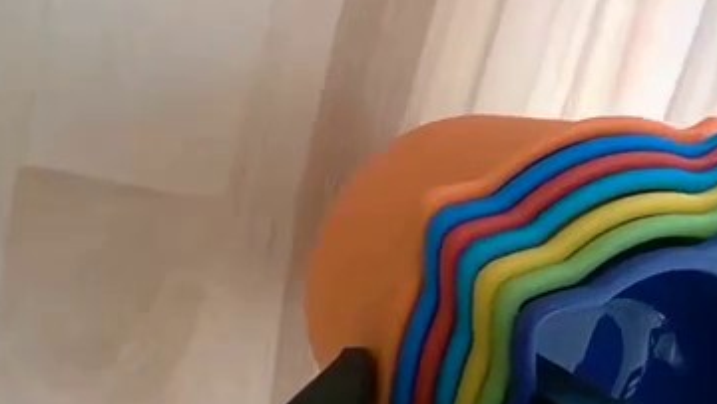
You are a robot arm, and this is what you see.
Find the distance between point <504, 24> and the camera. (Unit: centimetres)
It's 19.9 centimetres away.
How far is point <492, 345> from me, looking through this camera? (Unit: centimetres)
Depth: 8.5 centimetres.
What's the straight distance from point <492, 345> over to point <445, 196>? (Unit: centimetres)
Somewhere around 2.4 centimetres.
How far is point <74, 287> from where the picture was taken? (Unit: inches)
Looks like 6.1 inches.
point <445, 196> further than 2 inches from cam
Yes
